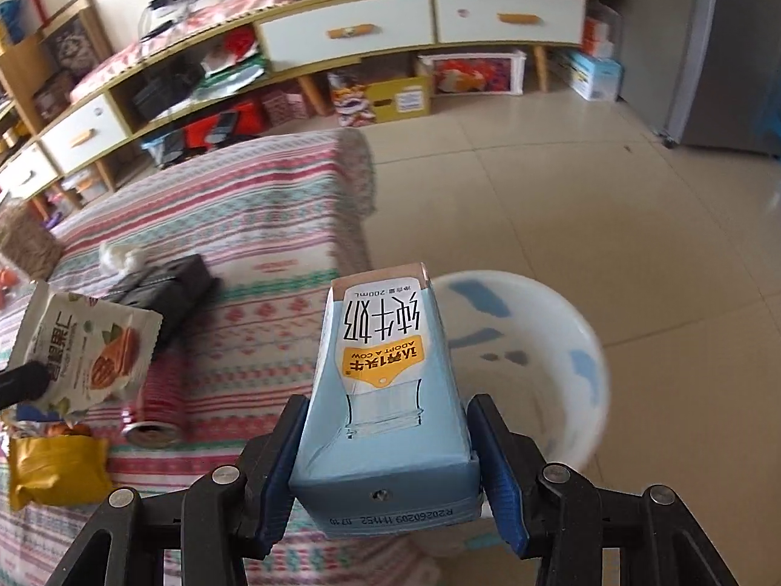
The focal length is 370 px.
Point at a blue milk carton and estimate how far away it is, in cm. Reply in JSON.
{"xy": [387, 391], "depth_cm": 10.3}
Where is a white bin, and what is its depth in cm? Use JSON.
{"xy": [565, 343], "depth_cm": 27.8}
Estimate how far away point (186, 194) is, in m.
0.40
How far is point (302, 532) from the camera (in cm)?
19.6
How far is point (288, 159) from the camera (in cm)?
40.6
